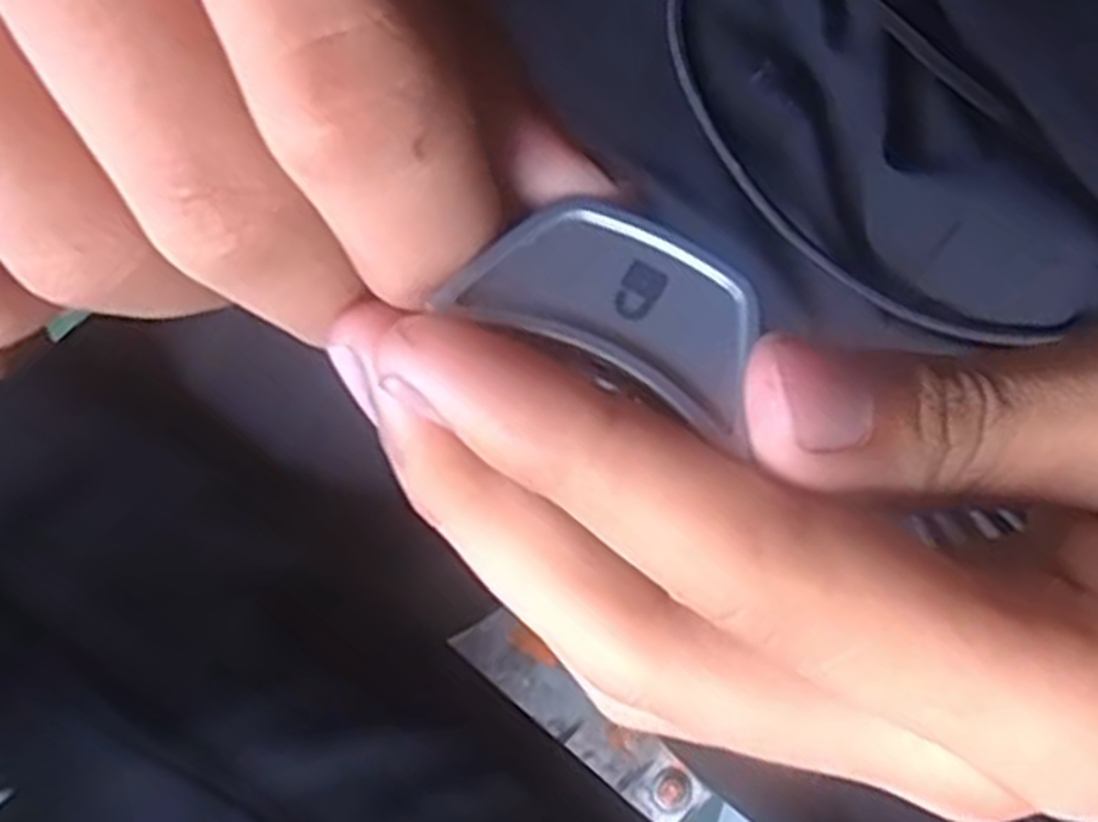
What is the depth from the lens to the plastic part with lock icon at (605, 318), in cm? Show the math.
Edges: (436, 296), (744, 450)
True size across the view ≈ 3.9 cm
Size in pixels = √((744 − 436)² + (450 − 296)²) = 344 px
Focal length ≈ 1080 px
Depth = focal length × true size ÷ size in pixels = 1080 × 3.9 ÷ 344 = 12.2 cm
